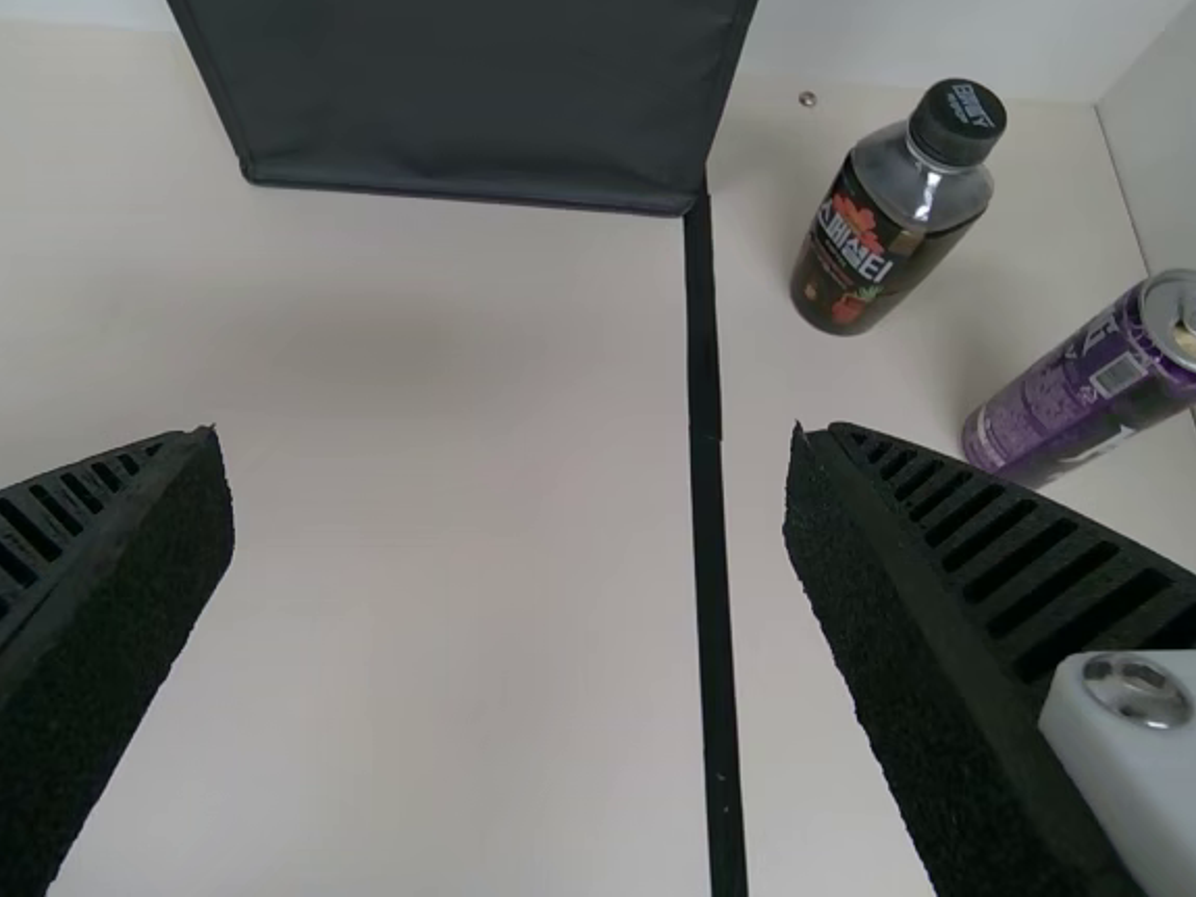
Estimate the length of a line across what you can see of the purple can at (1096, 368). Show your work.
True size ≈ 5.4 cm
Endpoints: (1077, 331), (1129, 433)
Size in pixels = √((1129 − 1077)² + (433 − 331)²) = 114 px
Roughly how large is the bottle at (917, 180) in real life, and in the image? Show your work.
True size ≈ 16.2 cm
Endpoints: (801, 311), (994, 96)
Size in pixels = √((994 − 801)² + (311 − 96)²) = 289 px
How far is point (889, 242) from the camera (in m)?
0.42
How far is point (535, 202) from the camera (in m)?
0.53
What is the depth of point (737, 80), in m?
0.60
